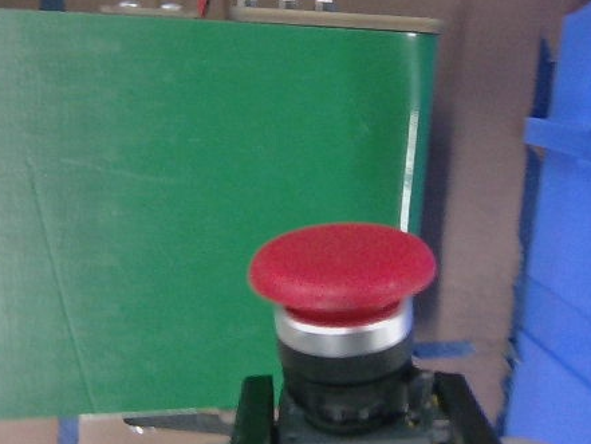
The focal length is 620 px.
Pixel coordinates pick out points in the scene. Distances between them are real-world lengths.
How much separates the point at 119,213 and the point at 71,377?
2.63 inches

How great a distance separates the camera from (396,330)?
0.13 metres

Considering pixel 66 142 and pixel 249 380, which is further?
pixel 66 142

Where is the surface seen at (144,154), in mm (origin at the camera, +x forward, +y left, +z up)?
(227, 55, 24)

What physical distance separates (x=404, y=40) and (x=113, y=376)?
17.0cm

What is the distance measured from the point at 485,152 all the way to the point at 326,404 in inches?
8.78

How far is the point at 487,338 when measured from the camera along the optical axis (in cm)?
35.2

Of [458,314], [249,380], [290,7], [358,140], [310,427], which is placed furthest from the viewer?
[458,314]

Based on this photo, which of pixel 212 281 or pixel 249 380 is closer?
pixel 249 380

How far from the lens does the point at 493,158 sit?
12.73 inches

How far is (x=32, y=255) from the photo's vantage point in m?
0.23

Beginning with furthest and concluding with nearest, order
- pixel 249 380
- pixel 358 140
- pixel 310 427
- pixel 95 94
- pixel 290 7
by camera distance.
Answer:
pixel 290 7
pixel 358 140
pixel 95 94
pixel 249 380
pixel 310 427

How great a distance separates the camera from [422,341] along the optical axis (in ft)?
1.13

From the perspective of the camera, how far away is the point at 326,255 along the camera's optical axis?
0.459ft

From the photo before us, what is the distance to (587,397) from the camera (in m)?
0.28

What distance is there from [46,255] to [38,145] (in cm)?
4.0

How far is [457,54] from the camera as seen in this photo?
305 millimetres

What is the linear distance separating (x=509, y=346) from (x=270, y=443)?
10.03 inches

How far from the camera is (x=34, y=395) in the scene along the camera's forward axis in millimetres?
242

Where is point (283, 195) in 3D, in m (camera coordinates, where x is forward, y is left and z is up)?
(0.240, 0.005, 0.010)

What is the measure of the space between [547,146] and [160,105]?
0.19 meters

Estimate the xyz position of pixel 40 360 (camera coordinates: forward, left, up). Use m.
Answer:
(0.240, 0.096, -0.052)
